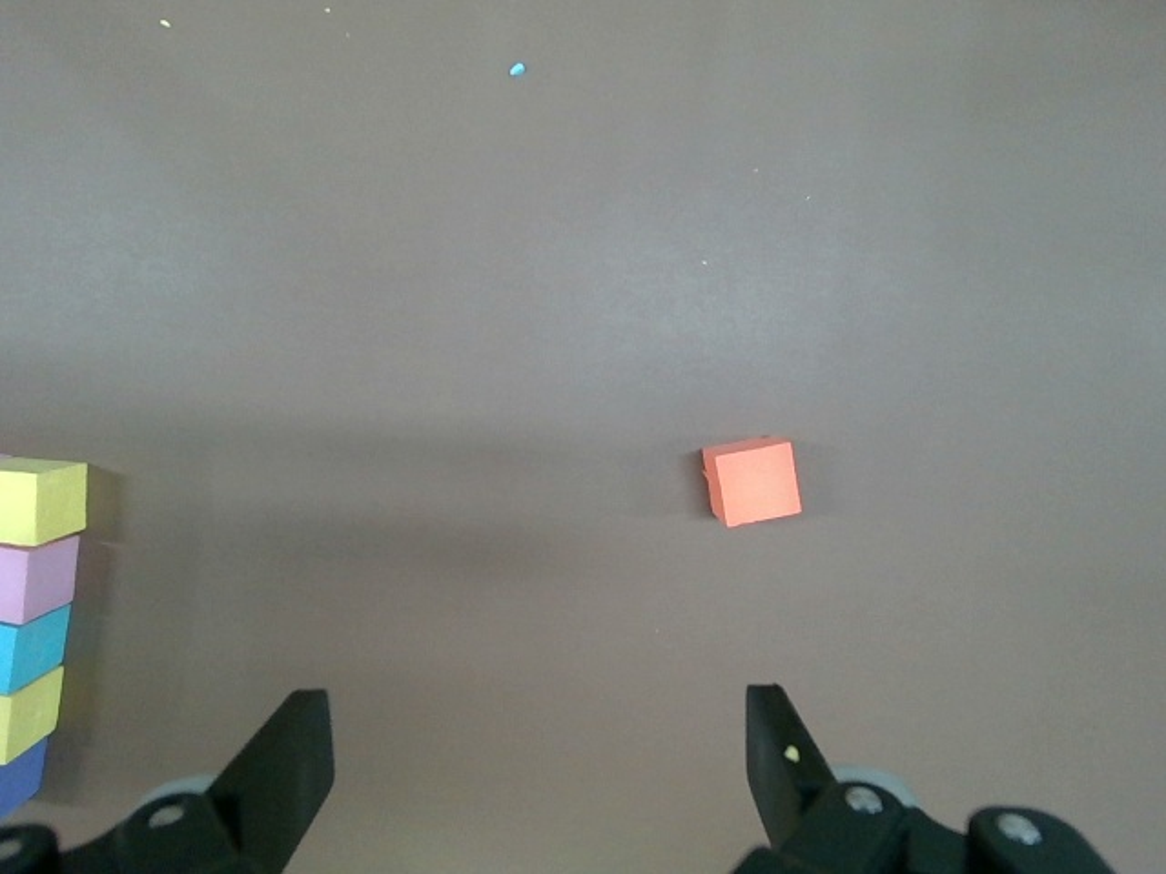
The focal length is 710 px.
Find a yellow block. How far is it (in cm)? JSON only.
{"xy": [42, 492], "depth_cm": 56.4}
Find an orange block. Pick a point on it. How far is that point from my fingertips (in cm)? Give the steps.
Where the fingertips would meet: pixel (540, 696), depth ≈ 16.4 cm
Orange block: pixel (751, 474), depth ≈ 55.8 cm
Forward = object depth - fingertip depth = 55.8 - 16.4 = 39.4 cm
Right of the fingertips ≈ 14.1 cm
Down from the fingertips ≈ -3.2 cm
Distance = √(forward² + right² + down²) = √(39.4² + 14.1² + (-3.2)²) = 42.0 cm
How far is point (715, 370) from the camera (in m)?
0.608
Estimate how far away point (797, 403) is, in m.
0.611
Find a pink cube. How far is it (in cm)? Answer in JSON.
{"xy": [39, 578], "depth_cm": 58.4}
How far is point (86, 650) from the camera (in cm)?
63.6
